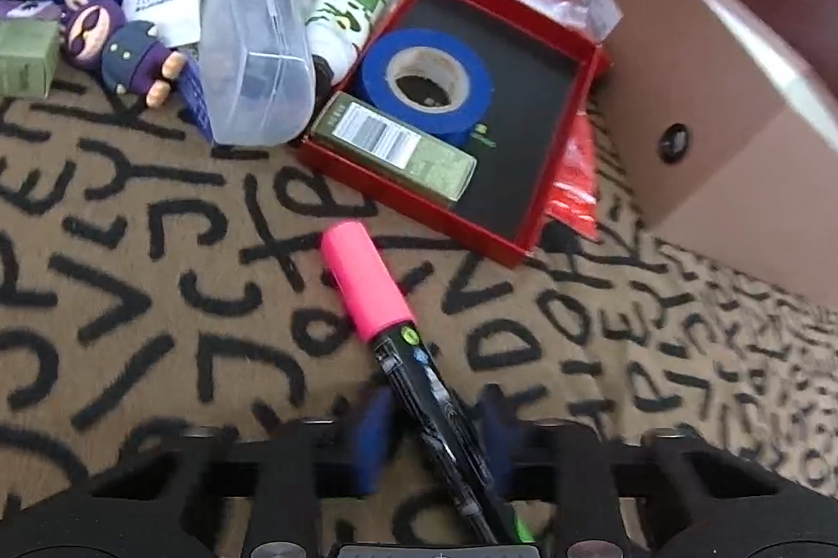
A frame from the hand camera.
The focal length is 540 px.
For this image, determine the depth of the lettered rug @ (55, 250). Reply in plain English.
=> Somewhere near 135mm.
the depth at the pink cap? Reply in plain English.
=> The depth is 165mm.
Find the depth of the blue tape roll. Reply in plain English.
=> The camera is 228mm from the blue tape roll.
Locate a green box and estimate the distance from the camera (millimetres).
=> (394, 146), 201mm
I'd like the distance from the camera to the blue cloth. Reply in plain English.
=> I can't spot any blue cloth.
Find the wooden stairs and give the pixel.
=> I'd need a view that shows the wooden stairs, and this one doesn't.
